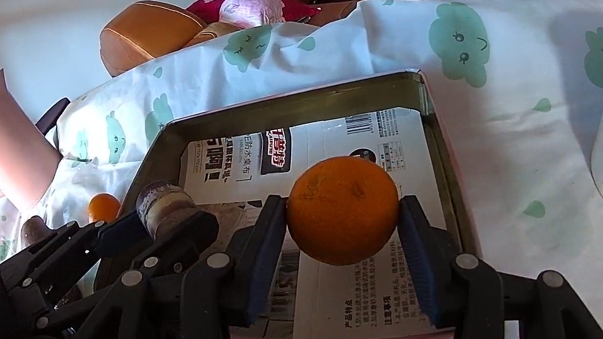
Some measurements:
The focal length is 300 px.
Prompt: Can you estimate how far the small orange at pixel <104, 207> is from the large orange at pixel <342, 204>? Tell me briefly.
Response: 8.8 in or so.

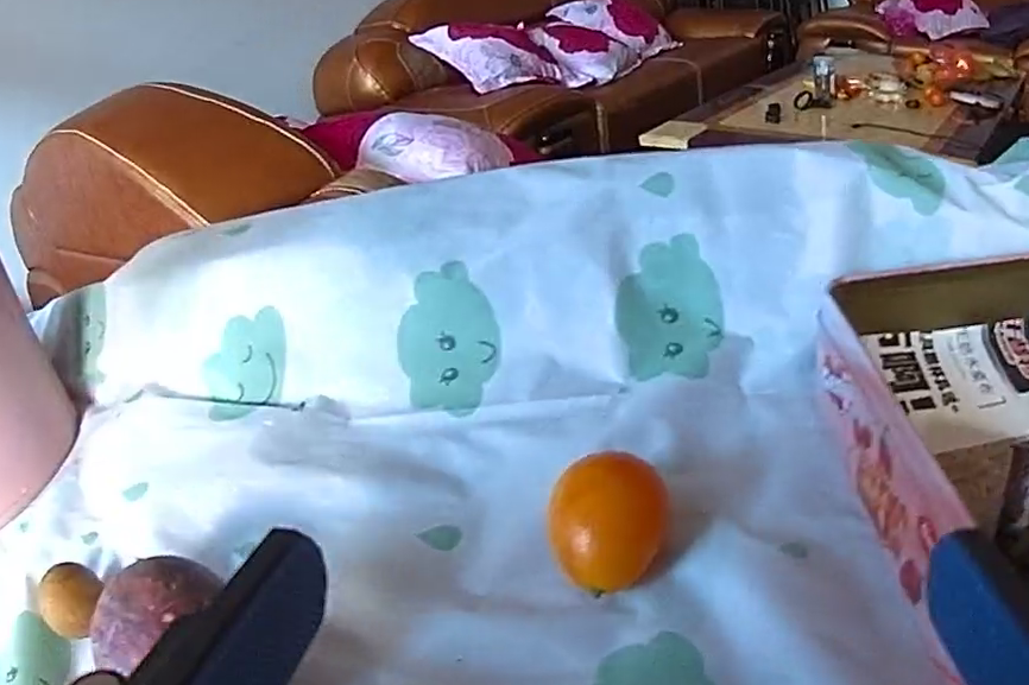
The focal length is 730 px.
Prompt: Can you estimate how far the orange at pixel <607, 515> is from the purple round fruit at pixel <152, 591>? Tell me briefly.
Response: 4.8 in or so.

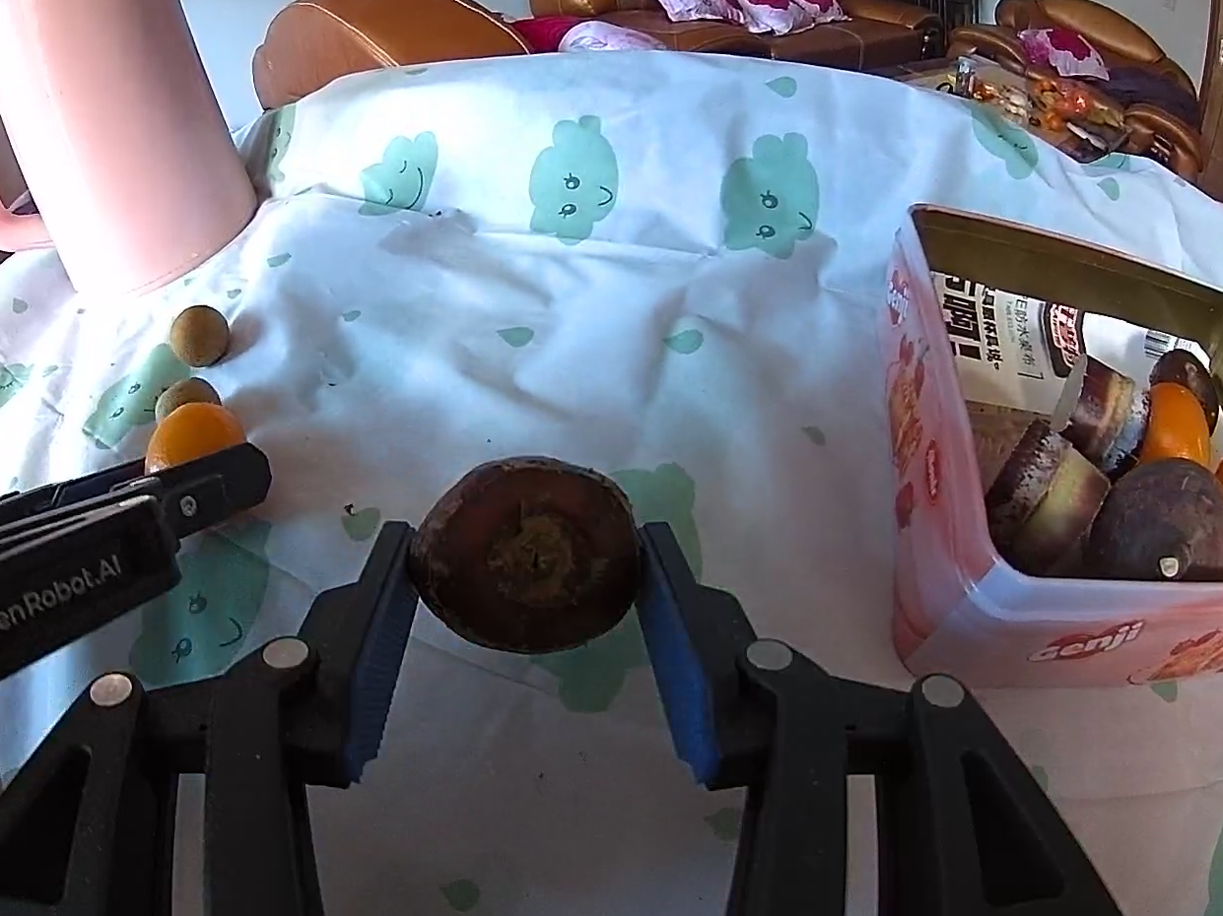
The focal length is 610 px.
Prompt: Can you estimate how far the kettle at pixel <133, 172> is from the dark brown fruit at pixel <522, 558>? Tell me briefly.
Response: 12.2 in or so.

